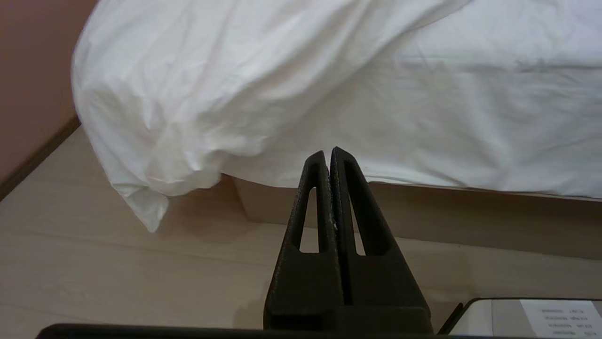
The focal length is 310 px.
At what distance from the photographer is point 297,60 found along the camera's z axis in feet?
1.054

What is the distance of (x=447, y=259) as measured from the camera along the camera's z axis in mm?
797

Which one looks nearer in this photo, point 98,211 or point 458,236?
point 458,236

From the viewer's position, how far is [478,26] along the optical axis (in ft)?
1.379

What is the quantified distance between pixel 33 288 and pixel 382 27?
1.096 meters

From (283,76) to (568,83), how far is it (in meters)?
0.390

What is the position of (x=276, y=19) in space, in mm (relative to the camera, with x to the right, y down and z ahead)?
(-27, -161, 319)

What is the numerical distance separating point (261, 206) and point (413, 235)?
41.6cm

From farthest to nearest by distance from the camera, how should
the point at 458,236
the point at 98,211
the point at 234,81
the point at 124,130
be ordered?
the point at 98,211 → the point at 458,236 → the point at 124,130 → the point at 234,81

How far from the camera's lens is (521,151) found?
0.483 metres

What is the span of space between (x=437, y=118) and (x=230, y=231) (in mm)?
649

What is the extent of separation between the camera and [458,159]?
51.3 centimetres

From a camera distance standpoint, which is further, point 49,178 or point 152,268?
point 49,178

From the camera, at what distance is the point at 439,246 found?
0.818 m

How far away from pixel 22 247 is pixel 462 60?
1.263m

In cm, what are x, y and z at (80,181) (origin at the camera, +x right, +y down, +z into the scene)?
(-78.9, 2.8, 108.4)

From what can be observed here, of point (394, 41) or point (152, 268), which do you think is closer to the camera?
point (394, 41)

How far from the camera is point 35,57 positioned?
1153mm

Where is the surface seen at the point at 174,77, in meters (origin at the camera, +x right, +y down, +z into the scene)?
(-0.162, -0.122, 0.387)

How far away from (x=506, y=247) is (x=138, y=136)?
87.8 cm

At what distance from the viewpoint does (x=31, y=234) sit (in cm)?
96.9

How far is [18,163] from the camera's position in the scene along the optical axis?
111.7cm

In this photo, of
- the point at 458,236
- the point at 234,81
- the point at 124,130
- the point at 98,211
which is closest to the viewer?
the point at 234,81
